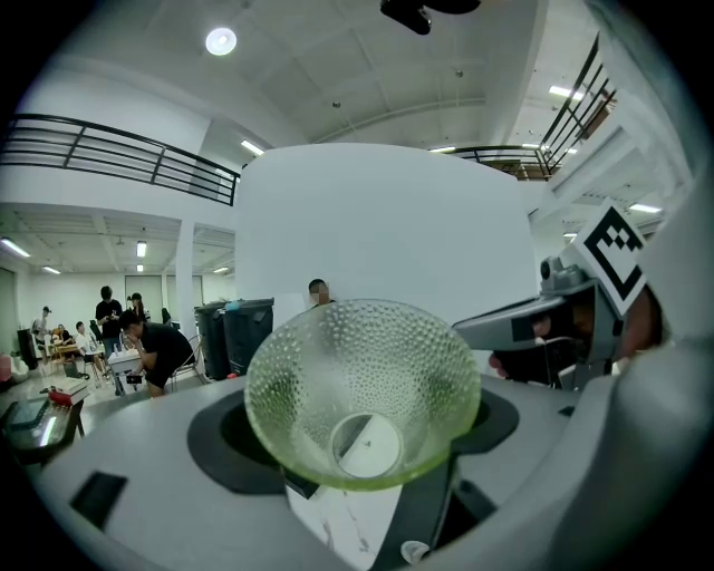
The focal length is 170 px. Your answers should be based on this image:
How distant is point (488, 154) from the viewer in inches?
93.86

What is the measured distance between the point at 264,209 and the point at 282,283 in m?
1.206

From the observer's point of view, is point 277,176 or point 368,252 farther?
point 277,176

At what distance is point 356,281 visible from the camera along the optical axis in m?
1.666

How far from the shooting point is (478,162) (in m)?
2.397

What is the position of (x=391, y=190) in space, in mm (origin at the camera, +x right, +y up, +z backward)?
(328, 959, -1505)

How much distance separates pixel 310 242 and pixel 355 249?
575 mm

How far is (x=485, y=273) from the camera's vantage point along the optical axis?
122.4 cm

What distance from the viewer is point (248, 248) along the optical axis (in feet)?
7.691

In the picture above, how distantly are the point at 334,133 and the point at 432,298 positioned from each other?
5.778m

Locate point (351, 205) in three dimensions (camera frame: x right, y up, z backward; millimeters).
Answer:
(-60, 861, -1666)

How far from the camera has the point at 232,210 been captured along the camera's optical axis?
247.4 centimetres

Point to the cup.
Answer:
(364, 390)

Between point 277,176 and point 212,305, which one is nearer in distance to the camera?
point 212,305

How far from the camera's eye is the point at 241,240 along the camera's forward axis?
7.946 ft

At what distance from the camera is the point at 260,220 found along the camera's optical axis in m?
2.225

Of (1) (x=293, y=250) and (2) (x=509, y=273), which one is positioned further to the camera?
(1) (x=293, y=250)

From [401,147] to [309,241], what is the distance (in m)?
1.444
